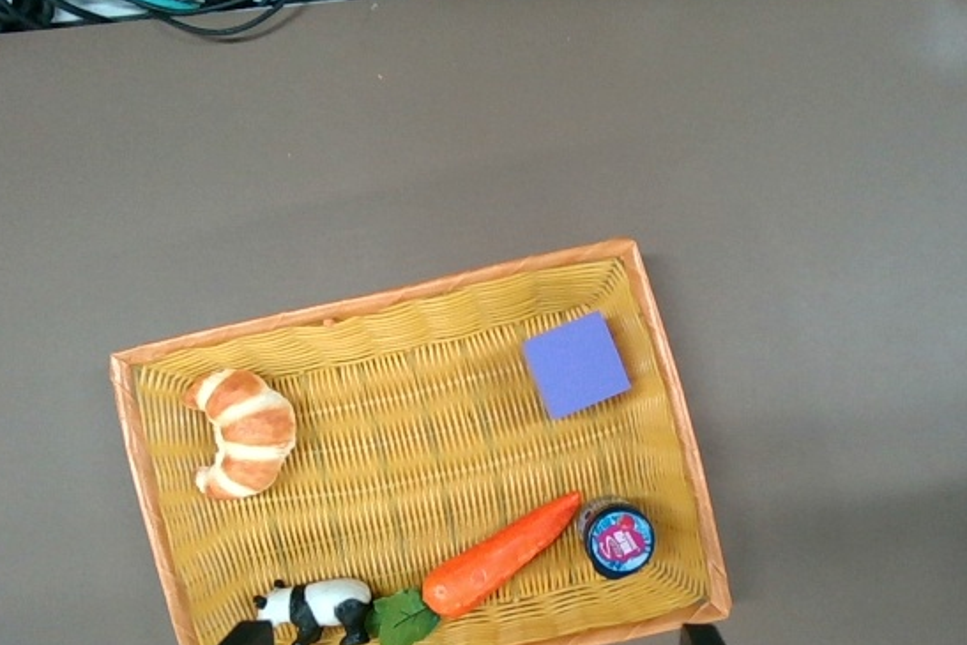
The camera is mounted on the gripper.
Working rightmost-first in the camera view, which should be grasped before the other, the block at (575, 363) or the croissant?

The block.

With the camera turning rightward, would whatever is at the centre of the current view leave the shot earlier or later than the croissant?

Later.

